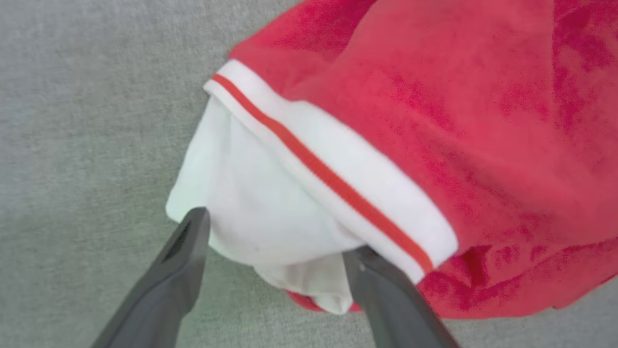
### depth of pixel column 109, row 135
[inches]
5.0

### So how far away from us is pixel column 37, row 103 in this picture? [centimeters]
12.5

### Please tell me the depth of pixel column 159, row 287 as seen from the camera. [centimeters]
6.9

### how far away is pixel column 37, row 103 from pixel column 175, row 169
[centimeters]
6.8

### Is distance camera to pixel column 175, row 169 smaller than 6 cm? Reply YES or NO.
NO

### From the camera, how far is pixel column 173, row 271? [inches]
2.9

